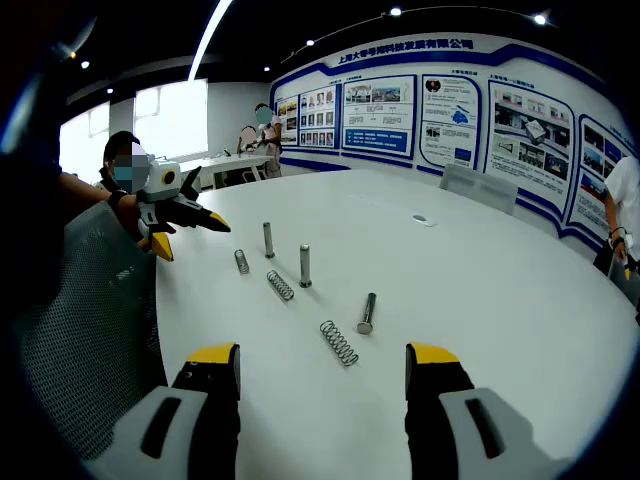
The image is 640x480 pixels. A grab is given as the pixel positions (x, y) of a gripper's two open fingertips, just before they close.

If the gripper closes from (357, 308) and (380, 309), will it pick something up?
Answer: Yes

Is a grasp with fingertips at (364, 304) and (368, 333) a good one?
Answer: No

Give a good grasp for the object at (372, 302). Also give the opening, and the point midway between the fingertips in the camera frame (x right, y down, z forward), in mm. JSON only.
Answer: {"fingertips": [[354, 312], [382, 316]], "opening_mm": 32, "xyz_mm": [50, 77, 229]}

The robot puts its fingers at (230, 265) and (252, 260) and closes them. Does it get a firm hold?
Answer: Yes

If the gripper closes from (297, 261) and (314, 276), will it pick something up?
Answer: Yes

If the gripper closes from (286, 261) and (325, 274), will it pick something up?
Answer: Yes

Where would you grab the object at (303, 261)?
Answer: [[286, 269], [323, 267]]

